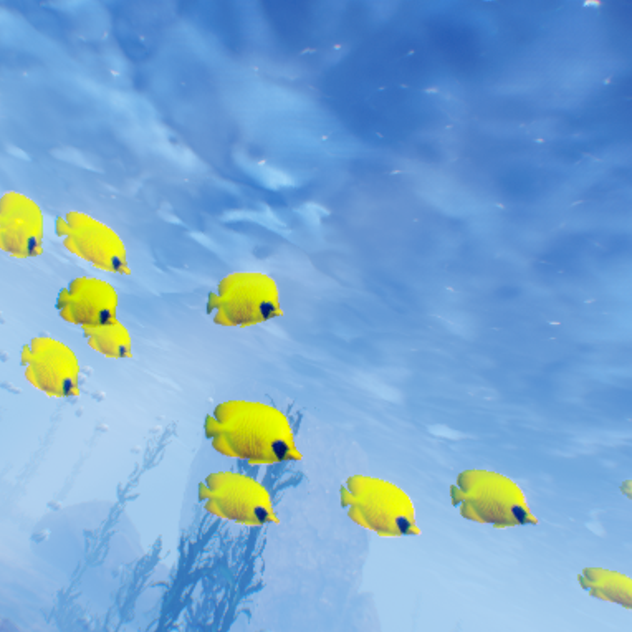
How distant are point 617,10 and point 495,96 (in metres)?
2.02

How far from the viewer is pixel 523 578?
42.3m

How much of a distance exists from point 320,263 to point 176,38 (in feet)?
23.9

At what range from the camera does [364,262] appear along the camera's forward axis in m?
15.2

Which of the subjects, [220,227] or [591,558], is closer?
[220,227]

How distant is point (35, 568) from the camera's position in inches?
855

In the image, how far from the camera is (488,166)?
10.9m

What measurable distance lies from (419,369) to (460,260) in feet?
22.1

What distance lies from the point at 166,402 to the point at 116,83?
34857mm

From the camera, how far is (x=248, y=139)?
1278 cm

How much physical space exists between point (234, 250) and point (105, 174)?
4.84m

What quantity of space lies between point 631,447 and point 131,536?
69.2 ft

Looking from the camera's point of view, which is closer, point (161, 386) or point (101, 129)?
point (101, 129)

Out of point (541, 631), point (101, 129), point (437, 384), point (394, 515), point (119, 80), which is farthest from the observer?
point (541, 631)

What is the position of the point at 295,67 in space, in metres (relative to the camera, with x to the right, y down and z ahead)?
(-0.48, -4.85, 10.57)

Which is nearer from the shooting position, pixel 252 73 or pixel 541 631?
pixel 252 73

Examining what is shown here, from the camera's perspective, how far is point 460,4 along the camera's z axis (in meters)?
8.57

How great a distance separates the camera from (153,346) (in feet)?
102

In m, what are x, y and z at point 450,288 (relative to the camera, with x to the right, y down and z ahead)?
(3.46, -0.70, 14.70)

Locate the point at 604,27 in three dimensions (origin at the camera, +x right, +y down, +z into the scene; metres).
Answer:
(3.96, -4.03, 8.19)

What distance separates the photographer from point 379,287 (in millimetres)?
15959

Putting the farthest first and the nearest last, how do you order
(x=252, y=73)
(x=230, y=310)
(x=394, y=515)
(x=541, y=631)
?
1. (x=541, y=631)
2. (x=252, y=73)
3. (x=394, y=515)
4. (x=230, y=310)

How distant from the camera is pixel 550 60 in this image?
883 centimetres
